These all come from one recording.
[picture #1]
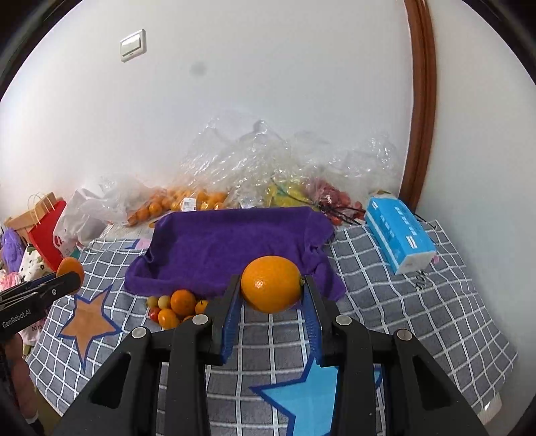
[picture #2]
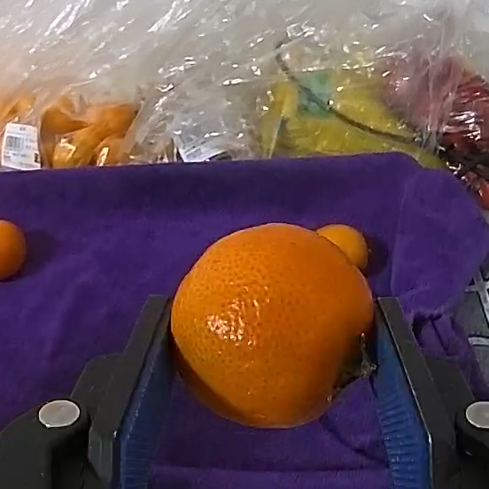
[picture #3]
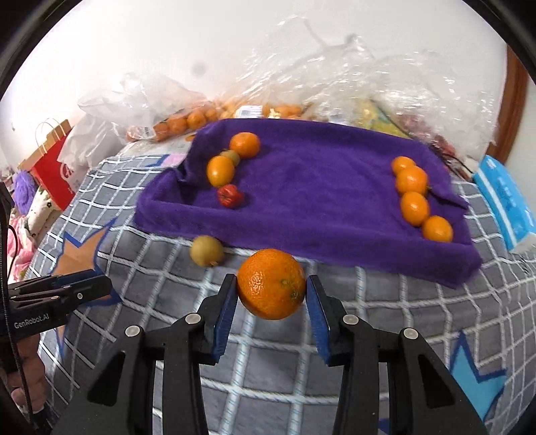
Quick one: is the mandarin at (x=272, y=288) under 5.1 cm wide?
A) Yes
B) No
A
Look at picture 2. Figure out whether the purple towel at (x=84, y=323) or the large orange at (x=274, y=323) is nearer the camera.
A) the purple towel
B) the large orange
B
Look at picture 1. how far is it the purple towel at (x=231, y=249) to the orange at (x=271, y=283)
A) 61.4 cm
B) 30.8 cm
B
